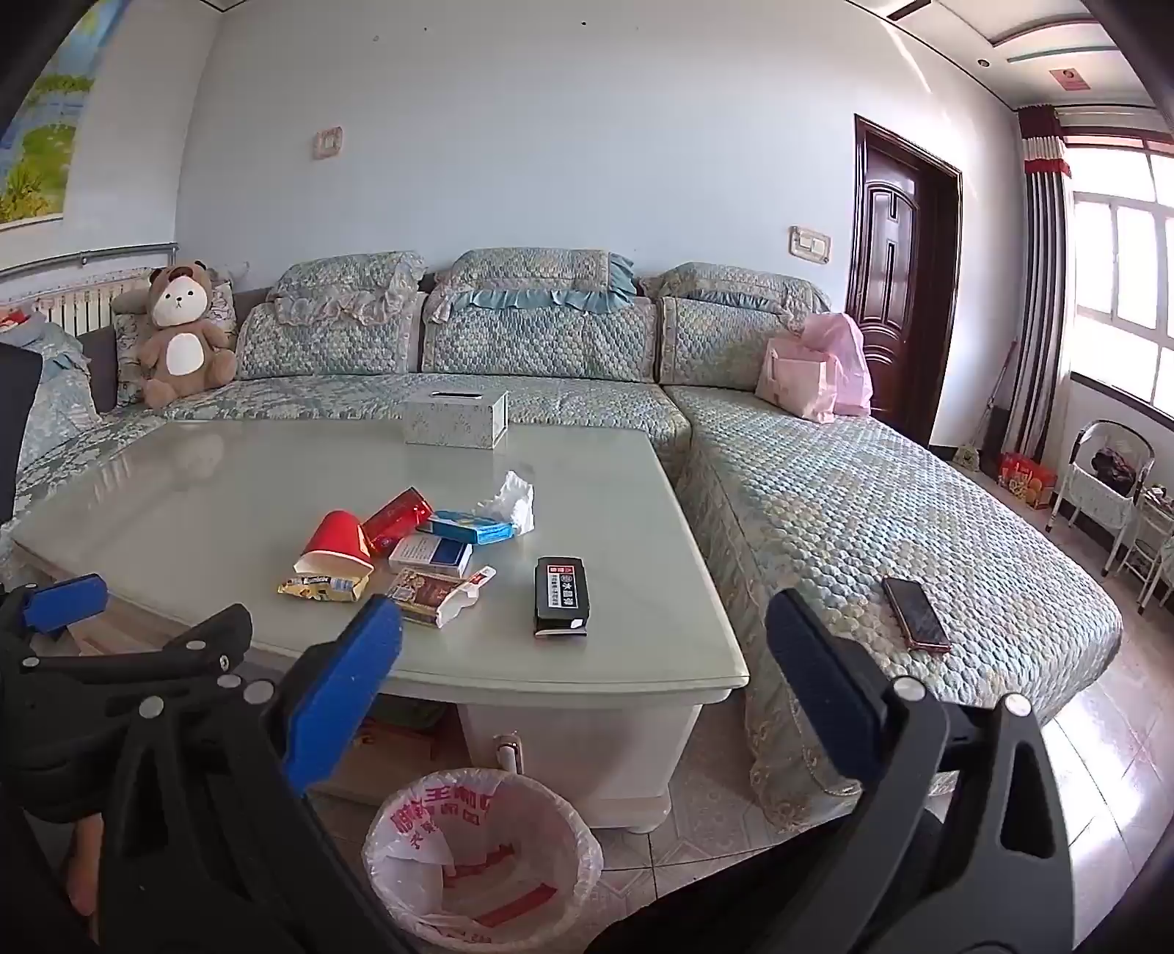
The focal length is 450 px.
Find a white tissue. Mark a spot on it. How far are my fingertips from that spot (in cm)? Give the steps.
Where the fingertips would meet: at (592, 595), depth: about 12.9 cm
White tissue: at (511, 505), depth: about 51.6 cm
Forward = object depth - fingertip depth = 51.6 - 12.9 = 38.7 cm
Right of the fingertips: about -9.0 cm
Down from the fingertips: about 0.3 cm
Total distance = sqrt(forward^2 + right^2 + down^2) = sqrt(38.7^2 + (-9.0)^2 + 0.3^2) = 39.7 cm
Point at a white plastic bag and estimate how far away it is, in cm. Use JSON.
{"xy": [450, 839], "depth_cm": 42.4}
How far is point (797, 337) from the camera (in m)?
1.627
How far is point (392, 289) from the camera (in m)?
1.598
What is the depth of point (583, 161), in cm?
168.3
